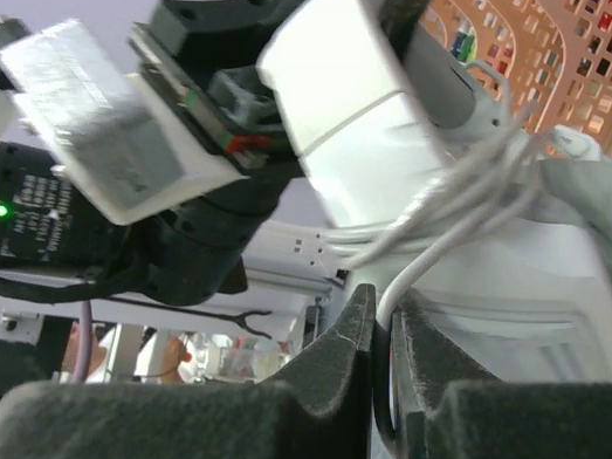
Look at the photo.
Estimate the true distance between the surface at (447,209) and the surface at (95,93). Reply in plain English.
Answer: That's roughly 9.8 cm.
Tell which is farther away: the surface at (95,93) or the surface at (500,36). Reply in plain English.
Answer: the surface at (500,36)
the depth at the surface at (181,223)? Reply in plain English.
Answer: Somewhere near 24.8 cm.
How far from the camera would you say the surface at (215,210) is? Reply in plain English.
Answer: Depth: 24.2 cm.
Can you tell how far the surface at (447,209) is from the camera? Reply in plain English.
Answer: It's roughly 14.0 cm from the lens.
